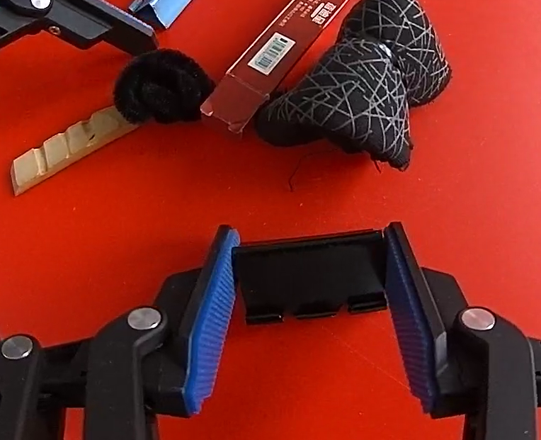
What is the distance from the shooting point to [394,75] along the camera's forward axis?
112mm

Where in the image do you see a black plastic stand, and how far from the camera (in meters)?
(311,274), 0.116 meters

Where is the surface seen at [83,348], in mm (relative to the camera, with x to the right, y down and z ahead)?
(-38, 28, 82)

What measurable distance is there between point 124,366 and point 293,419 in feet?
0.217

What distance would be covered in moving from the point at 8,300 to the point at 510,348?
0.500 feet

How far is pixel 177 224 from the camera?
13.9 centimetres

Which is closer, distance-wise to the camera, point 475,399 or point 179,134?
point 475,399

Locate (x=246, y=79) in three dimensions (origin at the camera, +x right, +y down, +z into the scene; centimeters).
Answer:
(-0.8, -4.5, 13.4)

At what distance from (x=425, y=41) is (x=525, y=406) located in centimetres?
10.2

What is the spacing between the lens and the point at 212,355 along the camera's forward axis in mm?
89

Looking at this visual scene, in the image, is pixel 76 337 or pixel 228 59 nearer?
pixel 76 337

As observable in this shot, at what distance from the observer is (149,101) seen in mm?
134

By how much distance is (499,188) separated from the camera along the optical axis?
13.0cm

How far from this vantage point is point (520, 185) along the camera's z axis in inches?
5.11

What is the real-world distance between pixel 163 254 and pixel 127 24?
8.1 cm

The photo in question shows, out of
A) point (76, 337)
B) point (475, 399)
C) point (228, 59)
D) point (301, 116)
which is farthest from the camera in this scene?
point (228, 59)

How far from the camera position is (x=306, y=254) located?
4.51 inches

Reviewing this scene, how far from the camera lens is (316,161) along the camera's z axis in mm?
140
